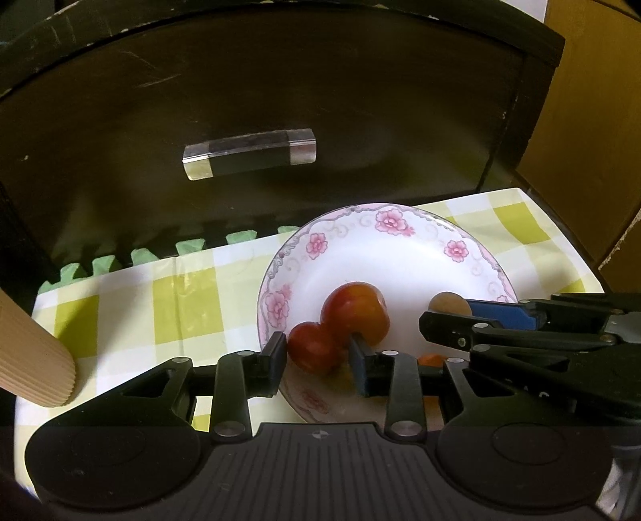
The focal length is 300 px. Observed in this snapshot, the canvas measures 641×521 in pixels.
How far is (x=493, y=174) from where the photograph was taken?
26.3 cm

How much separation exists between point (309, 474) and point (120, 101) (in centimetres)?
21.3

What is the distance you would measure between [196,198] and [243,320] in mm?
102

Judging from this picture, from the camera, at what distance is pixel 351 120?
19.6 cm

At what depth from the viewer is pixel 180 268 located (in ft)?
0.75

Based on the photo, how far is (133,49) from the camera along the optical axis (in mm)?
113

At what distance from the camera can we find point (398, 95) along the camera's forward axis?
0.607ft

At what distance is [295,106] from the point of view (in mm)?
179

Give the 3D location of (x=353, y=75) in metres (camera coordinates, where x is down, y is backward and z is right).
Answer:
(-0.130, -0.168, 0.022)

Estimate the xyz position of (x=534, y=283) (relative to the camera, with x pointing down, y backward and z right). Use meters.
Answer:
(0.011, -0.230, 0.202)

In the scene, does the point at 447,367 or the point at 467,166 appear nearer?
the point at 447,367

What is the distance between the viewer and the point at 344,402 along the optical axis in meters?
0.17

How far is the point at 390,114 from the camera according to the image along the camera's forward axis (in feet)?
0.65

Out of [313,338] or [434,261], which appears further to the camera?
[434,261]

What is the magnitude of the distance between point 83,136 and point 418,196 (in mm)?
289

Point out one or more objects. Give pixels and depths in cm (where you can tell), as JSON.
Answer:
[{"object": "larger red-orange fruit", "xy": [356, 316], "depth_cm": 16.9}, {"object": "cloth", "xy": [159, 305], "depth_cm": 20.9}, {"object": "round brown fruit", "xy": [449, 305], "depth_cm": 16.7}, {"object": "ribbed beige cylinder", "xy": [33, 360]}, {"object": "small red fruit", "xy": [313, 352], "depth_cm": 16.0}, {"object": "clear handle", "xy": [247, 159]}]

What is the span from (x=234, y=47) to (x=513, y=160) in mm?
282
